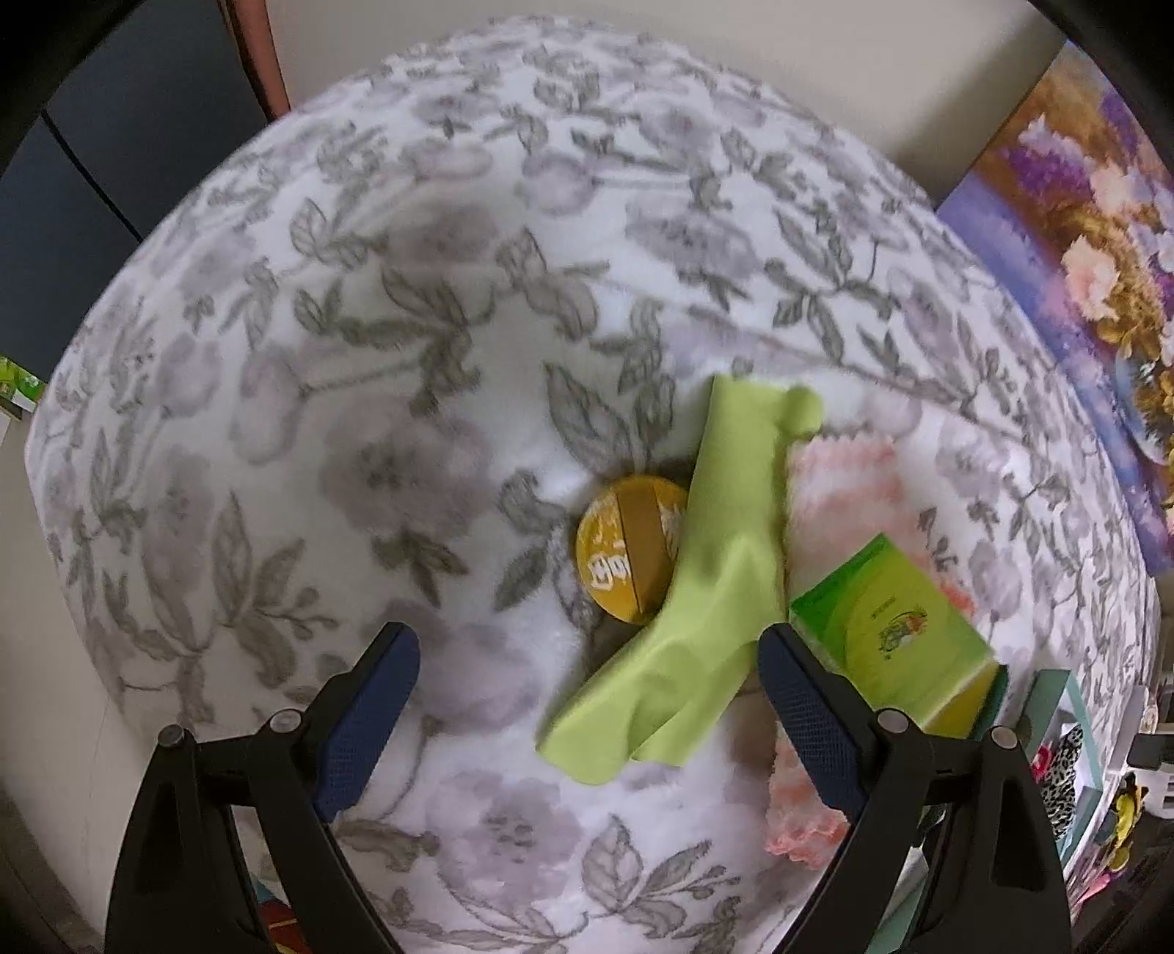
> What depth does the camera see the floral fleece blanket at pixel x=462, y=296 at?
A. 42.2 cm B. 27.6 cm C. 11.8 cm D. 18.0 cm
D. 18.0 cm
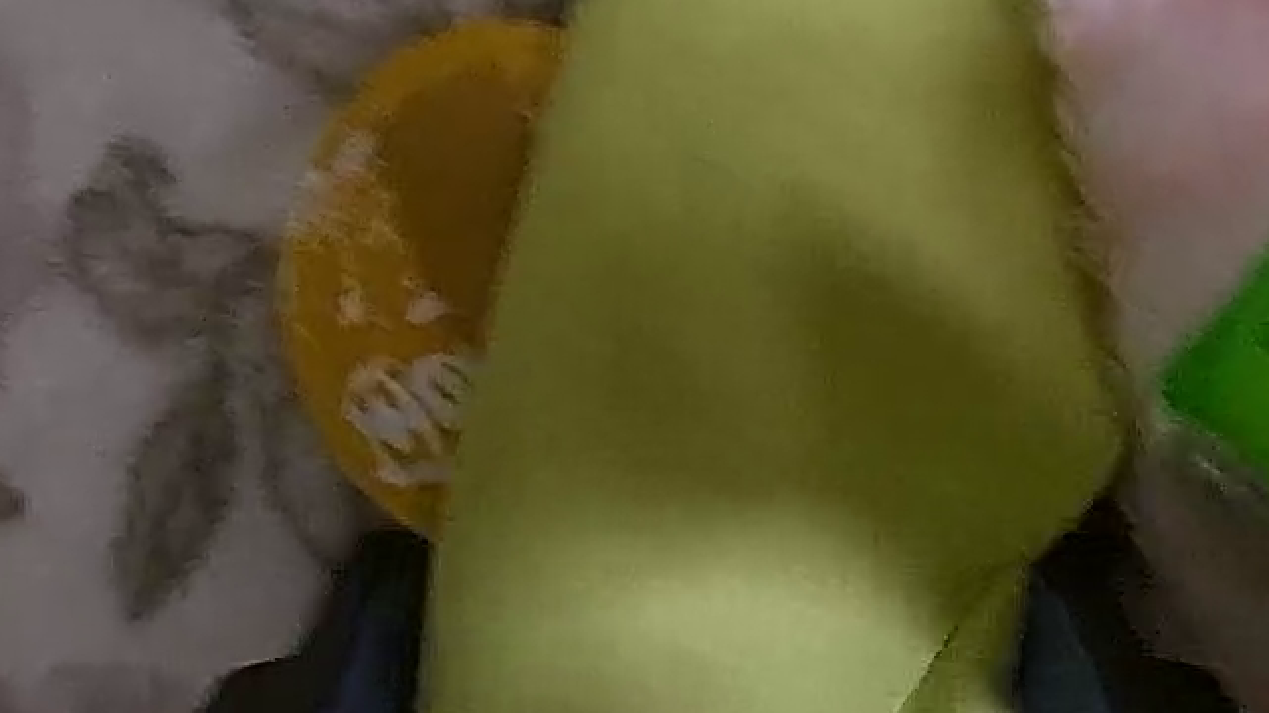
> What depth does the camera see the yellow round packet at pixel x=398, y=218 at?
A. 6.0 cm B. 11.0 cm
B. 11.0 cm
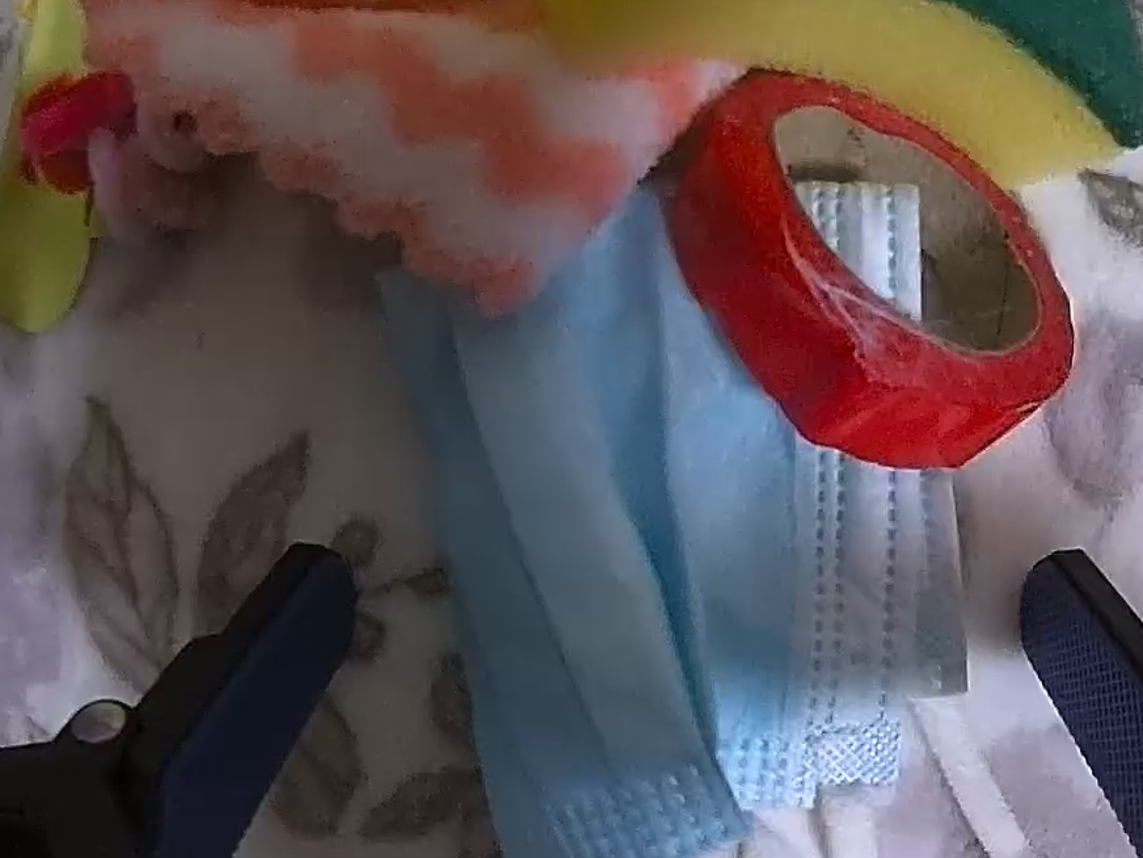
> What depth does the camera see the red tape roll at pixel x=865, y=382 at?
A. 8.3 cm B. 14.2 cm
A. 8.3 cm
